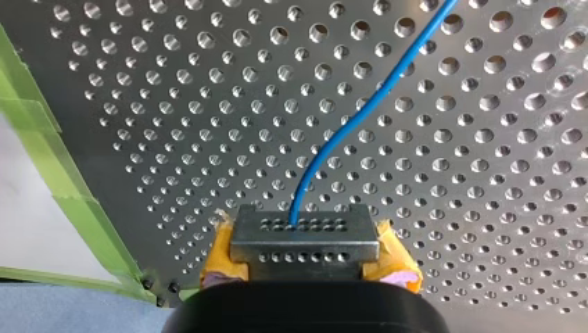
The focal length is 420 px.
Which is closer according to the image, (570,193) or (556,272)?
(570,193)

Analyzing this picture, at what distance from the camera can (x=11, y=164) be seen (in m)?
0.332

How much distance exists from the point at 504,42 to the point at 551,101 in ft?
0.130

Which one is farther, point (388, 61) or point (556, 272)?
point (556, 272)

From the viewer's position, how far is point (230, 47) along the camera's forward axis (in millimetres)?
220

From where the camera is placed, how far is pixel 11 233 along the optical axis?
1.353 feet

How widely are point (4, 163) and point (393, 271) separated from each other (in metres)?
0.343

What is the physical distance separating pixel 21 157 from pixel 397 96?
0.938 ft

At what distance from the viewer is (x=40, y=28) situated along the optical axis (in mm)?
239

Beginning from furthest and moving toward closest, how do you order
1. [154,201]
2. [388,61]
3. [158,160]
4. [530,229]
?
[154,201], [158,160], [530,229], [388,61]

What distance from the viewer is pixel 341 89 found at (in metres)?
0.224

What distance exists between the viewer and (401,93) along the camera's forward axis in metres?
0.215

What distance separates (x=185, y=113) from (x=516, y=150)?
189mm

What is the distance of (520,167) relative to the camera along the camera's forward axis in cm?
23.0

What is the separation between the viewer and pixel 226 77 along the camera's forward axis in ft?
0.760

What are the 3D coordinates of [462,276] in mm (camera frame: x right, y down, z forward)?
(120, 71, 301)

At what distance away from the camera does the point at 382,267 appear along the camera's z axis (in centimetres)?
11.0

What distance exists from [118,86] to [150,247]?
164 millimetres

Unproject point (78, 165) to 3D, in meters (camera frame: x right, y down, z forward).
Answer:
(-0.163, -0.009, 0.315)

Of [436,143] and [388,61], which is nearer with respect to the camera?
[388,61]

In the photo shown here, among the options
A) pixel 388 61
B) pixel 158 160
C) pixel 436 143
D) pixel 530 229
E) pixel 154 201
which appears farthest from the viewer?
pixel 154 201

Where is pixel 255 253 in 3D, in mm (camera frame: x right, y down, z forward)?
(-11, 20, 113)

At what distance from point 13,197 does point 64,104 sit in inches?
5.73
